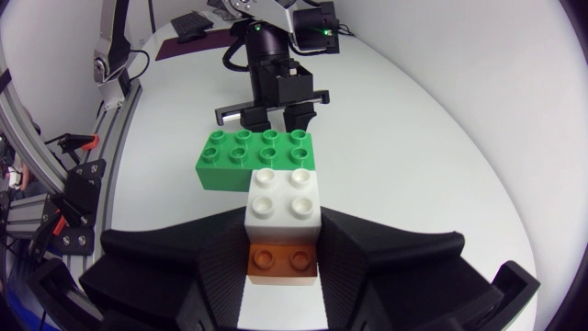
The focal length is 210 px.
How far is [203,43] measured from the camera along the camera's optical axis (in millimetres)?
655

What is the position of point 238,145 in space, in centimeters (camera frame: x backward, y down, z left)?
(-11.9, -0.5, 2.8)

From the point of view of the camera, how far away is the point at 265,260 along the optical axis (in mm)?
88

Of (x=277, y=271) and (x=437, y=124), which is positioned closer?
(x=277, y=271)

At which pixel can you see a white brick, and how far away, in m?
[282, 204], 0.090 m

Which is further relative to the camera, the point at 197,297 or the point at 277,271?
the point at 277,271

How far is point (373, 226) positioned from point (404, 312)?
3.7 cm

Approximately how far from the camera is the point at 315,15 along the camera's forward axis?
0.688 ft

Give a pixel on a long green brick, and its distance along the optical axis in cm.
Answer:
(257,157), 11.2 cm

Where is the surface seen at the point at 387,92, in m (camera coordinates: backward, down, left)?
(-0.525, -0.176, -0.286)

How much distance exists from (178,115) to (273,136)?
0.339m

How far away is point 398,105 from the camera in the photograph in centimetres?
49.0

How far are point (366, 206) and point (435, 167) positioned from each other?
8.18 inches

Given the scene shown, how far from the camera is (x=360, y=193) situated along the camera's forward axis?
0.304 metres

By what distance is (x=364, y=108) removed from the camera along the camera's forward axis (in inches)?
17.97

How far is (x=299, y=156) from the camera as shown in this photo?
0.114 m

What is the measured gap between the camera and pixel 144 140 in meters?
0.330

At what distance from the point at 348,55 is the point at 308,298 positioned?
73.4cm

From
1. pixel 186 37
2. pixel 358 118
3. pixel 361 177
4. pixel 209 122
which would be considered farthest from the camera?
pixel 186 37
